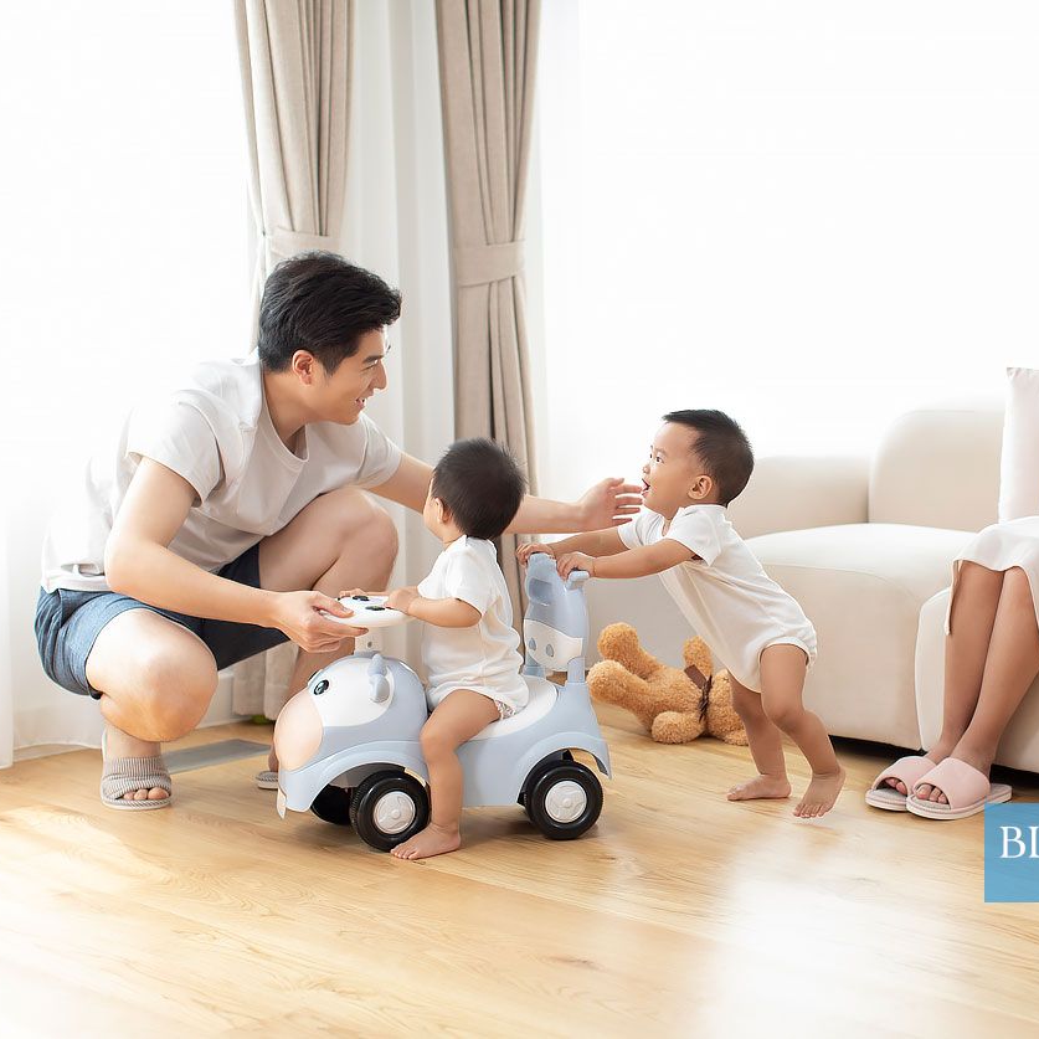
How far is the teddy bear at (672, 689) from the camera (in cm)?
319.7
